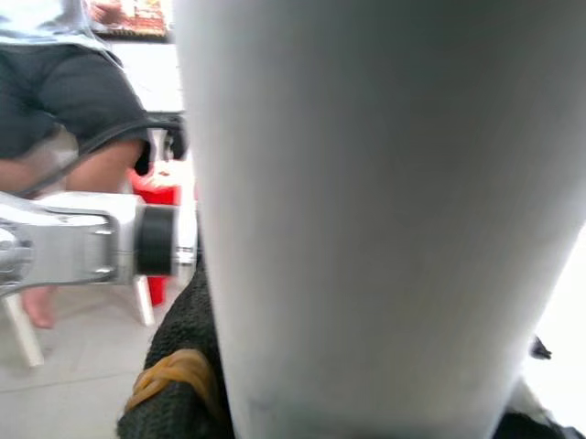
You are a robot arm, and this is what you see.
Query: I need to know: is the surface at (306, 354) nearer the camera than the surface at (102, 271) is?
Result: Yes.
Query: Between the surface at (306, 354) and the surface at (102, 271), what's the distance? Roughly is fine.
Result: 0.21 metres.
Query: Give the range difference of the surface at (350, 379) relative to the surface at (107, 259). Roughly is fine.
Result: -0.17 metres.
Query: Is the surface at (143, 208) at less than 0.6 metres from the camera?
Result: Yes.
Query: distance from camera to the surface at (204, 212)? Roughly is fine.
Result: 0.07 metres.
